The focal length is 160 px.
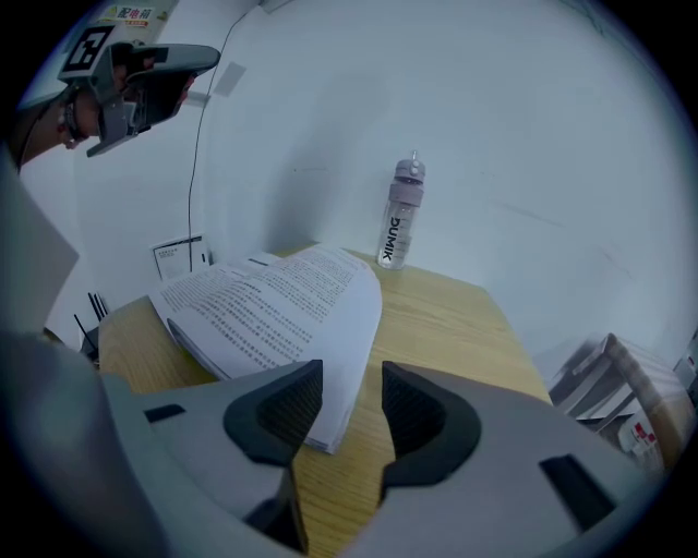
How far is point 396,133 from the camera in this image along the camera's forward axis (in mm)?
365

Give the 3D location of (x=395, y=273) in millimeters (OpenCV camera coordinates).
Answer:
(117, -16, 418)

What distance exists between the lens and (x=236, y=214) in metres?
0.733

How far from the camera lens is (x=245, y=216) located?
0.709 m

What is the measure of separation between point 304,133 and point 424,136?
1.323 ft

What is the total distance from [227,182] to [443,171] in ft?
3.245

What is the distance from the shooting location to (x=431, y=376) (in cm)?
7.1

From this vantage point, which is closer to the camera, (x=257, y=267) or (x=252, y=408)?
(x=252, y=408)

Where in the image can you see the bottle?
[404,213]

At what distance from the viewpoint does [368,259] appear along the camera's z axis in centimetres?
48.3

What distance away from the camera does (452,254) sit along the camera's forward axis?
0.428 meters

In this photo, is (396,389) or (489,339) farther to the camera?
(489,339)

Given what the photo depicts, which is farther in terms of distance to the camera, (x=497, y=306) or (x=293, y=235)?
(x=293, y=235)

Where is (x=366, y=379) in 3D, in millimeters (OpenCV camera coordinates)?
(17, 100, 149)

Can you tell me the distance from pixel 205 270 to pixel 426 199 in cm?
54.7

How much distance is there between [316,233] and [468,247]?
0.498 m

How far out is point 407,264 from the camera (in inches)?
19.38

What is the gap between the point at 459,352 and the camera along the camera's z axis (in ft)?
0.621
